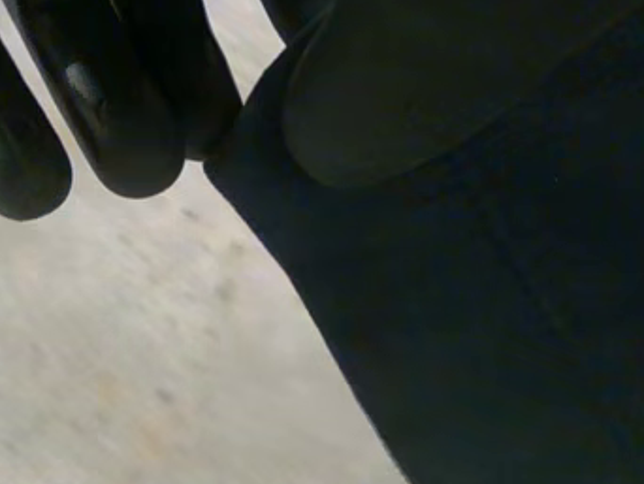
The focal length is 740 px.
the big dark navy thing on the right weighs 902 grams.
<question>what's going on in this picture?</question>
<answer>it's a close-up of dark, rounded gripper fingers and a big dark navy shape over a pale, blotchy surface.</answer>
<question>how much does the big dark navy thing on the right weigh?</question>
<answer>902 grams</answer>
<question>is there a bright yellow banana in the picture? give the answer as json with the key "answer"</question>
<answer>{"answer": "no"}</answer>
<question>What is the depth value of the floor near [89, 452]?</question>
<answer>62.9 centimetres</answer>
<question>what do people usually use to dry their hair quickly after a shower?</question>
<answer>a hair dryer</answer>
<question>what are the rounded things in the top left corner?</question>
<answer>black gripper fingers</answer>
